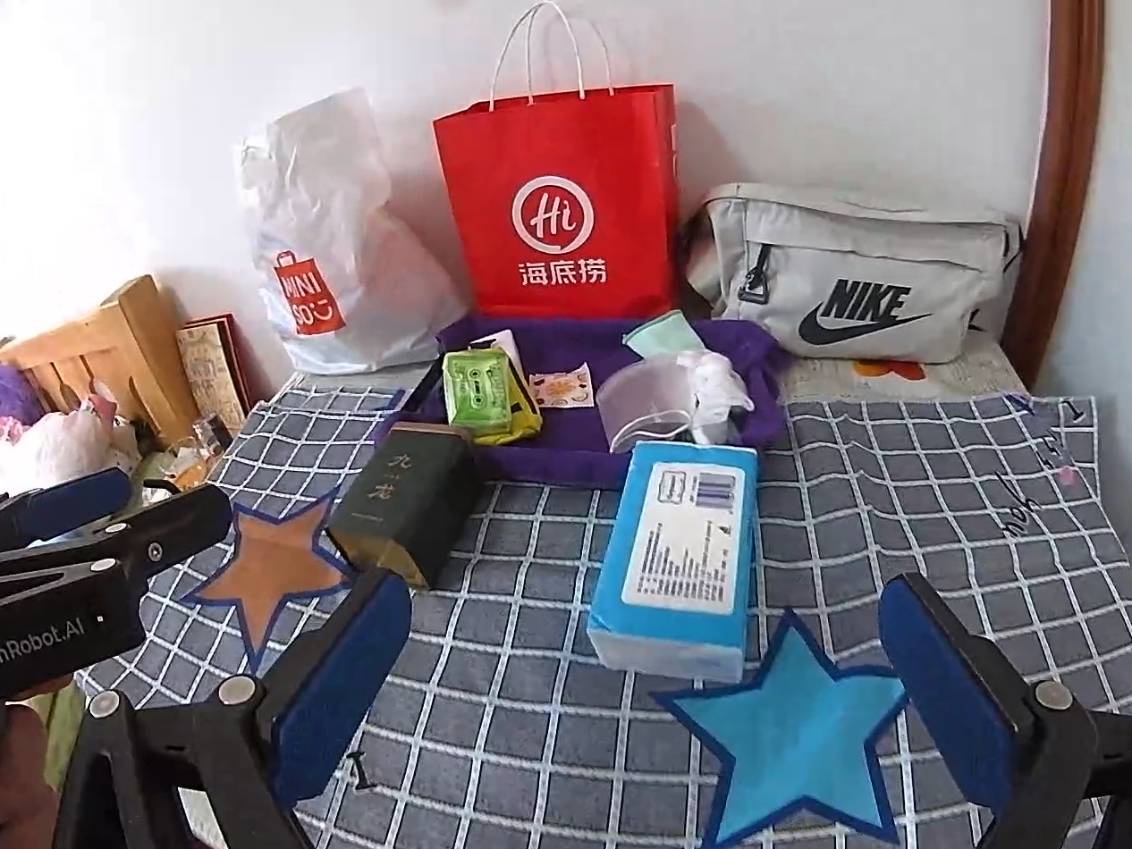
Question: Find the true width of the blue tissue pack near (671, 592). No need to be exact. Write numbers in words.
Answer: Eighty-eight millimetres

Question: In this picture, how far from the camera is the red bag near (561, 189)? No need to be exact. Write numbers in words.
Answer: Five hundred six millimetres

Question: For this image, determine the depth of the green packet near (477, 374). No need to be exact. Write numbers in words.
Answer: Four hundred sixty-nine millimetres

